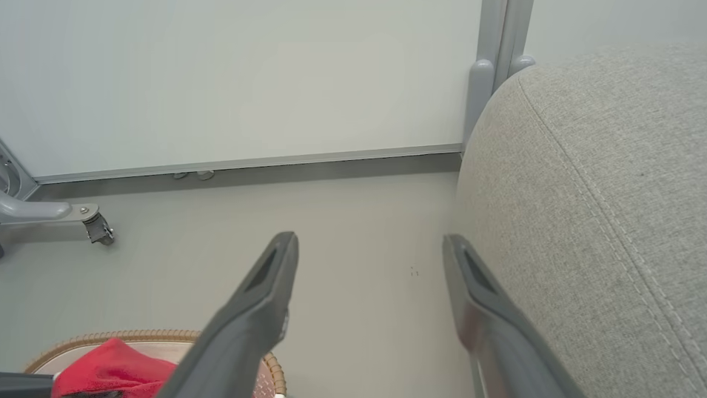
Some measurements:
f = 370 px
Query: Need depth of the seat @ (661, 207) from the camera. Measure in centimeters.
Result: 18.8cm.
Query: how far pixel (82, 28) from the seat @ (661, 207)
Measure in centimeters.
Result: 77.5cm.
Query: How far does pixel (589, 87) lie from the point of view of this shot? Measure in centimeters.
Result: 28.2cm.
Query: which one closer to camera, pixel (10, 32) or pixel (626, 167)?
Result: Pixel (626, 167).
